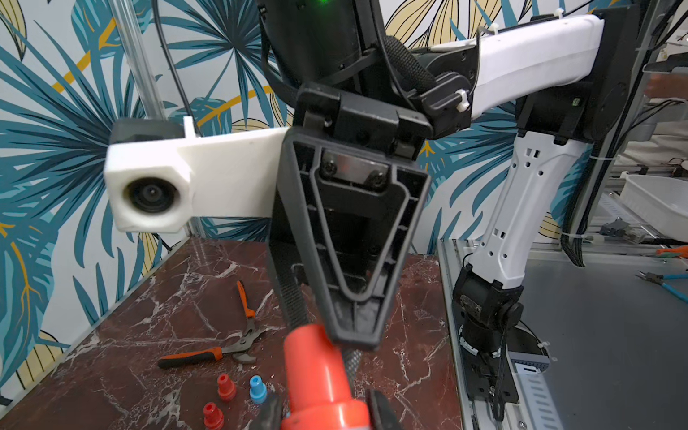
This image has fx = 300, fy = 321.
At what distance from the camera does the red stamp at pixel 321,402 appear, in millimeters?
roughly 77 mm
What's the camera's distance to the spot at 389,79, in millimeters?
roughly 215 mm
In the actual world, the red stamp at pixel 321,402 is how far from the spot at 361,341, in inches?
roughly 0.7 in
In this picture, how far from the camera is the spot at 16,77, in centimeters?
roughly 49.5 cm
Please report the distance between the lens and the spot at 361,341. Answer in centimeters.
roughly 8.6 cm
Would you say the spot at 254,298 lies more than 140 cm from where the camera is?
nope
